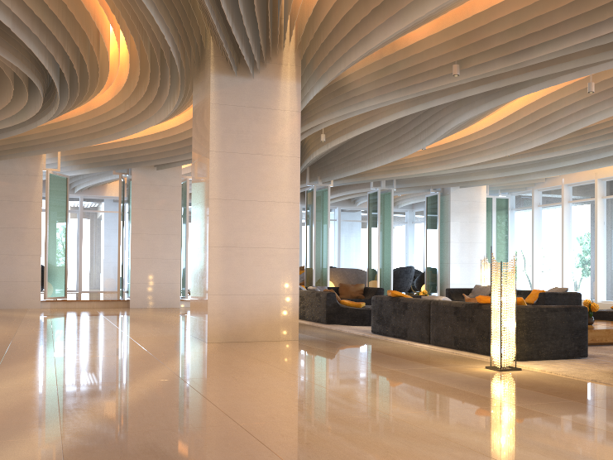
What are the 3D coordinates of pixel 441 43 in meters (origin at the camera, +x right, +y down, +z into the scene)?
(1.75, -2.41, 9.51)

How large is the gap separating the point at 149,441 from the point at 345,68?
6684 mm

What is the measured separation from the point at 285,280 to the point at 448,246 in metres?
12.7

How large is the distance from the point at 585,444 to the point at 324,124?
9773 millimetres

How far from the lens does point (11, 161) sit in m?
18.2

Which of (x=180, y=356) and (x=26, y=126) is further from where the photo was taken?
(x=26, y=126)

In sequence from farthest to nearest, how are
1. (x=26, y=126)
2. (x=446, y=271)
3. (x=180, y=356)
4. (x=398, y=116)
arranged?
(x=446, y=271)
(x=26, y=126)
(x=398, y=116)
(x=180, y=356)

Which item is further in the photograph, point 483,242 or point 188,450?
point 483,242

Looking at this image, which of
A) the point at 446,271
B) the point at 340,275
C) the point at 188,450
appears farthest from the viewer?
the point at 340,275

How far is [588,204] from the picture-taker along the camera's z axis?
19901mm

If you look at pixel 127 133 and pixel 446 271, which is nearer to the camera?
pixel 127 133

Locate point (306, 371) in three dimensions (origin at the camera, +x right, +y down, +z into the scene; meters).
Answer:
(0.00, 1.32, 6.83)

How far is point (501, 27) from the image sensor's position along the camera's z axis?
854 cm

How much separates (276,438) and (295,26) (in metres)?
7.23

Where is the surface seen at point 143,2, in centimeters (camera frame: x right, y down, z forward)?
(-168, -234, 776)

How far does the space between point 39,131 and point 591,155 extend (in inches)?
471

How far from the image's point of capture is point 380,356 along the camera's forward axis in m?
8.01

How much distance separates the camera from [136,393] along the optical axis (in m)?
5.55

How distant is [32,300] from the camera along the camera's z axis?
1813 cm

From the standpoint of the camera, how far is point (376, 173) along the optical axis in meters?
19.9

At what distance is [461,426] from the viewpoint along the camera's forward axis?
4340 millimetres

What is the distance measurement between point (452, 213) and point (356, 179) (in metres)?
3.34

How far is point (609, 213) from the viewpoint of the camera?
753 inches
